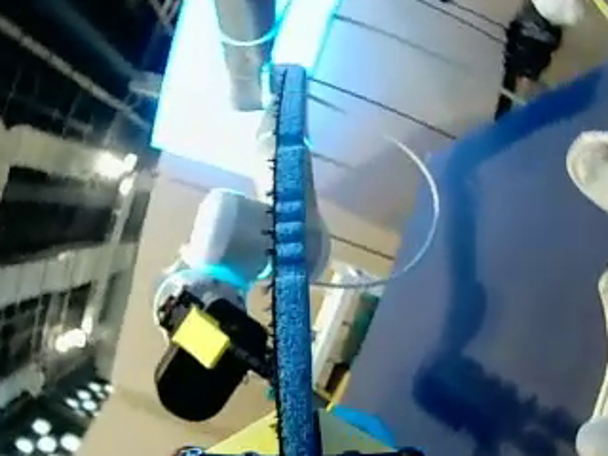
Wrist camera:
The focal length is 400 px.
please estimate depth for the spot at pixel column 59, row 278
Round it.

4.8 m.

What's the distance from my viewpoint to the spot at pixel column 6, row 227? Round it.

3.7 m.

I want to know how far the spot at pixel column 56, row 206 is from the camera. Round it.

4.4 m.

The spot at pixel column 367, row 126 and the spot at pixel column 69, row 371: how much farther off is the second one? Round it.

3.2 m.

